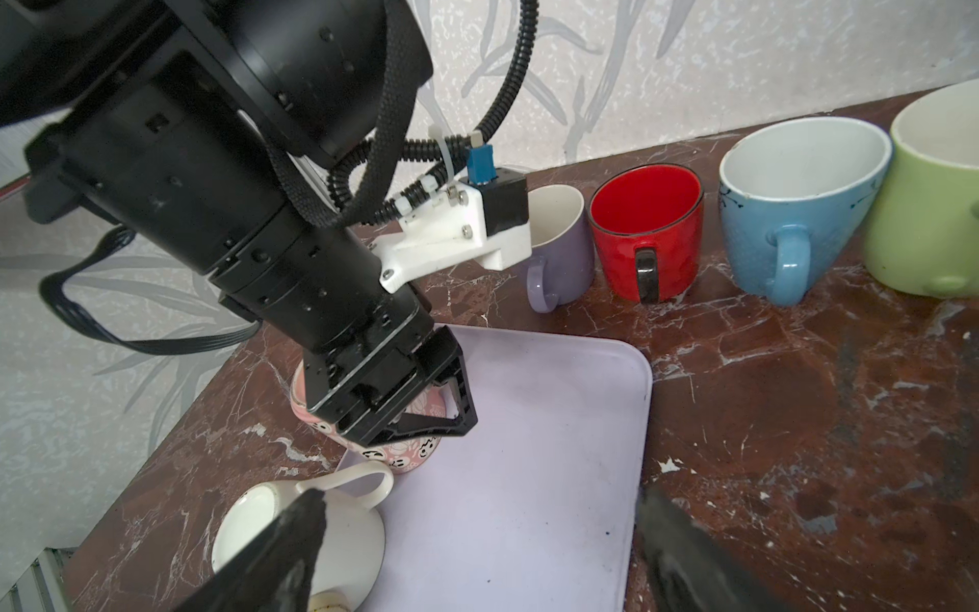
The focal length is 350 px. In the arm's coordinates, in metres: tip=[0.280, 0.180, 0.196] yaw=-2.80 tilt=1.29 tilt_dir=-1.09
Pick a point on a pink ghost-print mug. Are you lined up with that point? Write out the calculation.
Pink ghost-print mug: at (402, 460)
Spot straight below the gripper: (600, 601)
Offset right in the picture ≈ -0.149 m
Offset up in the picture ≈ 0.102 m
Picture right, in the arm's axes = (cos(yaw), sin(yaw)) = (cos(-2.80), sin(-2.80)) = (-0.942, -0.335)
Picture up, in the arm's axes = (-sin(yaw), cos(yaw)) = (0.335, -0.942)
Move = offset right · picture right + offset up · picture up = -0.149 · (-0.942, -0.335) + 0.102 · (0.335, -0.942) = (0.175, -0.046) m
New position = tip + move = (0.280, 0.180) + (0.175, -0.046) = (0.455, 0.134) m
Length of the move = √(0.175² + (-0.046)²) = 0.181 m
Lined up (within 0.02 m)? 0.181 ≥ 0.02, so no
